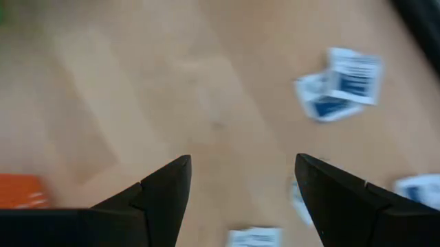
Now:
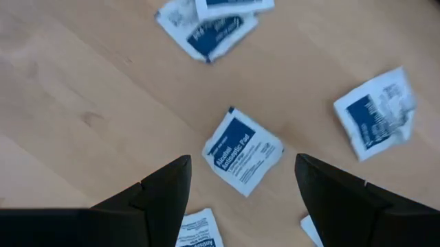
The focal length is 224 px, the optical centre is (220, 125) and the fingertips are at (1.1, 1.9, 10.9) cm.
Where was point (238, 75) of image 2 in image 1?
[336, 139]
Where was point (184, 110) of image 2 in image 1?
[289, 148]
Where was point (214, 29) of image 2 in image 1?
[330, 103]
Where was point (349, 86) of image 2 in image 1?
[407, 173]
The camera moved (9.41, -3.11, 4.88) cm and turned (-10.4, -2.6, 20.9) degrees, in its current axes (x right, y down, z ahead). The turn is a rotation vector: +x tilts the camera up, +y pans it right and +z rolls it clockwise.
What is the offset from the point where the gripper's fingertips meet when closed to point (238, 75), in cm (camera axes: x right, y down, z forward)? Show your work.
In image 1: (336, 139)
Lens distortion: small
Corrected for the turn = (336, 139) rotated by (10.4, 2.6, -20.9) degrees = (342, 52)
Shift in x = 342 − 238 = 104 px
Pixels from centre = 342 − 220 = 122 px
Depth = (focal length × move right − pixels from centre × move ahead) / shift = (224 × 9.41 − 122 × 4.88) / 104 = (2107.84 − 595.36) / 104 = 1512.48 / 104 = 14.5 cm
Right of the camera = (x − centre x) × depth / focal length = (238 − 220) × 14.5 / 224 = 1.2 cm
Down from the camera = (y − centre y) × depth / focal length = (75 − 125) × 14.5 / 224 = -3.2 cm
Offset = (right, down, depth) − fingertips = (1.2, -3.2, 14.5) − (1.1, 1.9, 10.9) = (0.1, -5.1, 3.6) cm
Is that point where the fingertips would close? no
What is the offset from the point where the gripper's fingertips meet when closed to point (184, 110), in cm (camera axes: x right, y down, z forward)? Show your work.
In image 1: (289, 148)
Lens distortion: small
Corrected for the turn = (289, 148) rotated by (10.4, 2.6, -20.9) degrees = (297, 79)
Shift in x = 297 − 184 = 113 px
Pixels from centre = 297 − 220 = 77 px
Depth = (focal length × move right − pixels from centre × move ahead) / shift = (224 × 9.41 − 77 × 4.88) / 113 = (2107.84 − 375.76) / 113 = 1732.08 / 113 = 15.3 cm
Right of the camera = (x − centre x) × depth / focal length = (184 − 220) × 15.3 / 224 = -2.5 cm
Down from the camera = (y − centre y) × depth / focal length = (110 − 125) × 15.3 / 224 = -1.0 cm
Offset = (right, down, depth) − fingertips = (-2.5, -1.0, 15.3) − (1.1, 1.9, 10.9) = (-3.6, -2.9, 4.4) cm
Is that point where the fingertips would close? no
